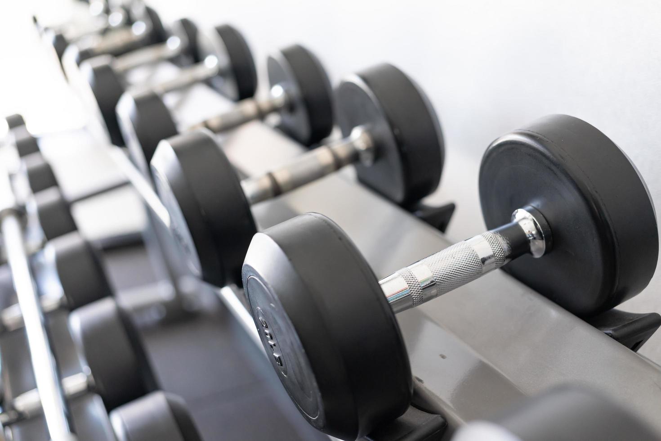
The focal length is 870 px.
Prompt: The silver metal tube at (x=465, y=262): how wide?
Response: about 2.8 cm

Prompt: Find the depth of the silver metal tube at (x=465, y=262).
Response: about 62.8 cm

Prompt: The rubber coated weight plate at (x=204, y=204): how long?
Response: about 12.5 cm

